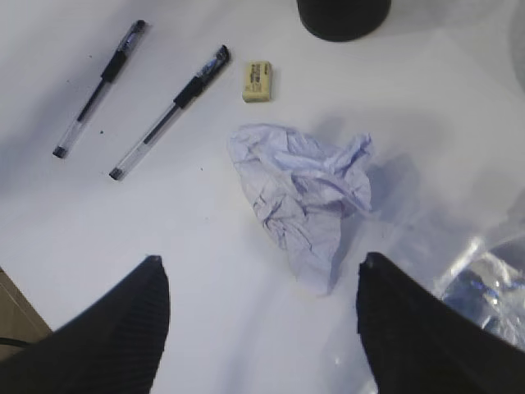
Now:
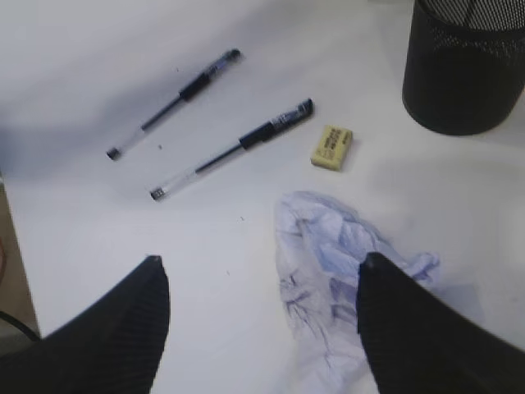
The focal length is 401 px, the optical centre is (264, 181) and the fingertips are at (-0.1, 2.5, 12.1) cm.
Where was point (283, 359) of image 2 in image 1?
[276, 267]
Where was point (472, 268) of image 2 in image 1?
[399, 141]
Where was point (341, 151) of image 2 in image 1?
[266, 81]
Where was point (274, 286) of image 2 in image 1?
[249, 212]
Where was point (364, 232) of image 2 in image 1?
[306, 139]
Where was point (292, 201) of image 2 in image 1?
[239, 133]
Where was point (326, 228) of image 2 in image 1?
[274, 144]
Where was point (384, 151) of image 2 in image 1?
[301, 71]
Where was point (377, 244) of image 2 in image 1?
[320, 144]
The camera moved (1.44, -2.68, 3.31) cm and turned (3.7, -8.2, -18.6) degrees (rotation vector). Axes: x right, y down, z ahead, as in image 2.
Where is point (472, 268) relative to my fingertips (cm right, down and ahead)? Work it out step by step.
In image 1: (399, 141)
Lens distortion: small
With the camera's turn undone = (399, 141) rotated by (-3.7, 8.2, 18.6) degrees = (467, 222)
Disparity in y = 222 − 268 = -46 px
Pixels from centre = 222 − 181 = 41 px
Depth = (focal length × move down − pixels from centre × move ahead) / disparity = (401 × (-2.68) − 41 × 3.31) / (-46) = (-1074.68 − 135.71) / (-46) = -1210.39 / (-46) = 26.3 cm
Right of the camera ≈ 13.5 cm
Down from the camera ≈ 5.6 cm
Offset = (right, down, depth) − fingertips = (13.5, 5.6, 26.3) − (-0.1, 2.5, 12.1) = (13.6, 3.1, 14.2) cm
Would closing now pinch that exact spot? no
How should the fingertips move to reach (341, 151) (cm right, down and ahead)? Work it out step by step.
In image 1: (266, 81)
Lens distortion: small
With the camera's turn undone = (266, 81) rotated by (-3.7, 8.2, 18.6) degrees = (350, 121)
Disparity in y = 121 − 151 = -30 px
Pixels from centre = 121 − 181 = -60 px
Depth = (focal length × move down − pixels from centre × move ahead) / disparity = (401 × (-2.68) − (-60) × 3.31) / (-30) = (-1074.68 − (-198.6)) / (-30) = -876.08 / (-30) = 29.2 cm
Right of the camera = (x − centre x) × depth / focal length = (341 − 264) × 29.2 / 401 = 5.6 cm
Down from the camera = (y − centre y) × depth / focal length = (151 − 181) × 29.2 / 401 = -2.2 cm
Offset = (right, down, depth) − fingertips = (5.6, -2.2, 29.2) − (-0.1, 2.5, 12.1) = (5.7, -4.7, 17.1) cm
Would closing now pinch that exact spot? no
